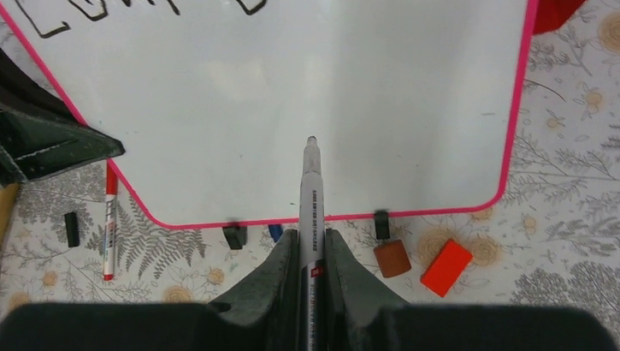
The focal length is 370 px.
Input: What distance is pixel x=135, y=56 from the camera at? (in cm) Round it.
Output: 27 cm
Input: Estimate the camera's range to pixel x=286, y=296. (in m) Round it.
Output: 0.08 m
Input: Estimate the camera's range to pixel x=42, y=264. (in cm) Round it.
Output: 45 cm
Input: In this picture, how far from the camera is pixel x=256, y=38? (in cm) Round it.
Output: 25 cm
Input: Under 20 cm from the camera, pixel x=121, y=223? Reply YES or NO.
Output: NO
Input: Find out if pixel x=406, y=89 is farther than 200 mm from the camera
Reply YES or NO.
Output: YES
